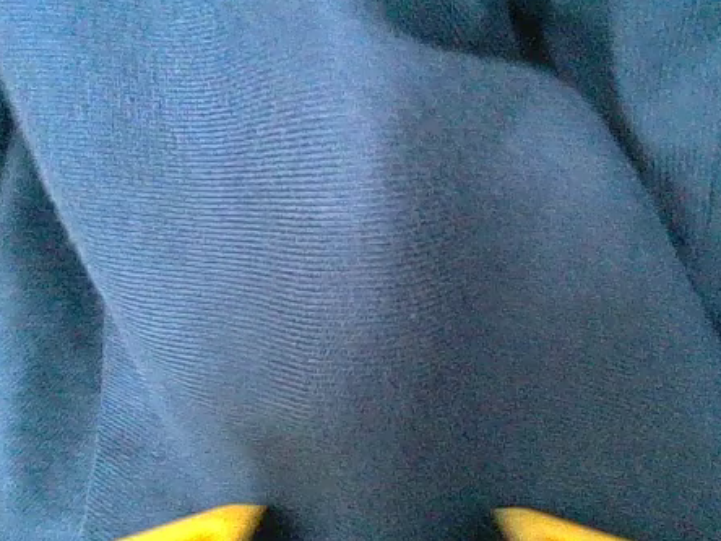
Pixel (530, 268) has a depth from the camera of 0.087 metres.
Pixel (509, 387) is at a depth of 0.088 metres.
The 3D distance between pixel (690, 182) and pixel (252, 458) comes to 0.070 metres.
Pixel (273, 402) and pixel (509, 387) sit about 0.033 metres from each other.
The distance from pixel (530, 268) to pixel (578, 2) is 0.038 metres.
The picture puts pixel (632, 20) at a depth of 0.086 metres.
